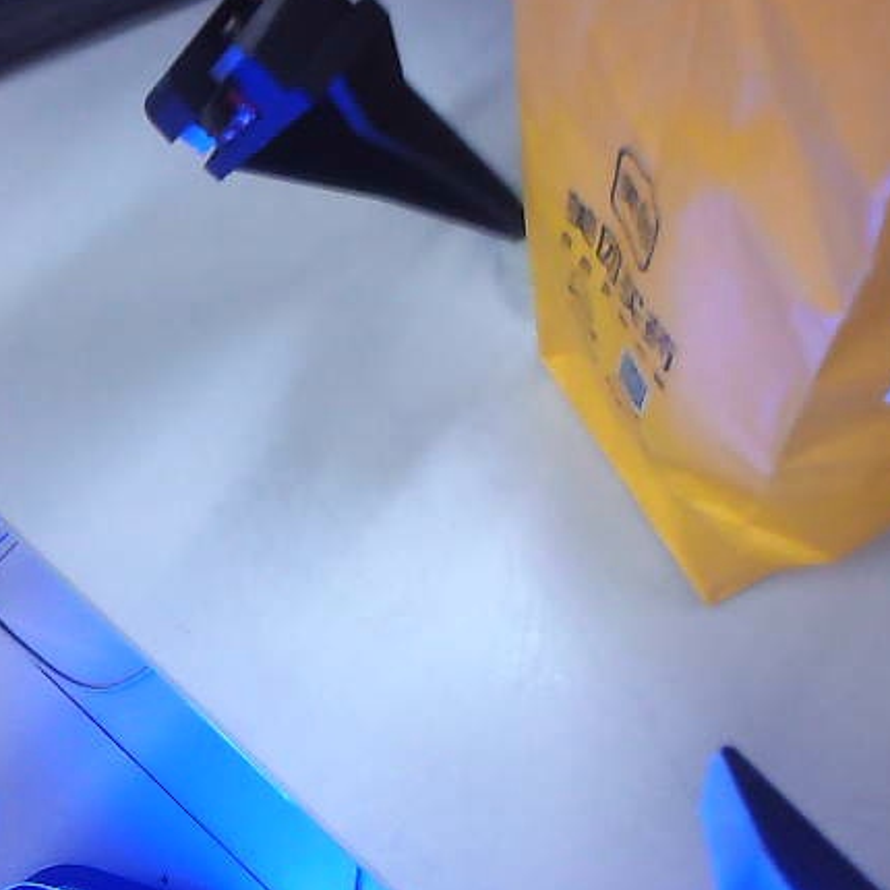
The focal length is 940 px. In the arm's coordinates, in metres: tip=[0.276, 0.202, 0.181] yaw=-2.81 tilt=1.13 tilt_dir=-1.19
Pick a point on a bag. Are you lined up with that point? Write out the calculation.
Bag: at (806, 116)
Spot straight below the gripper: below the image
Offset right in the image ≈ 0.056 m
Offset up in the image ≈ 0.075 m
Image right, in the arm's axes = (cos(yaw), sin(yaw)) = (cos(-2.81), sin(-2.81)) = (-0.946, -0.326)
Image up, in the arm's axes = (-sin(yaw), cos(yaw)) = (0.326, -0.946)
Move = offset right · image right + offset up · image up = 0.056 · (-0.946, -0.326) + 0.075 · (0.326, -0.946) = (-0.029, -0.089) m
Goal = tip + move = (0.276, 0.202) + (-0.029, -0.089) = (0.247, 0.113) m
Length of the move = √((-0.029)² + (-0.089)²) = 0.094 m
Lined up (within 0.02 m)? 0.094 ≥ 0.02, so no
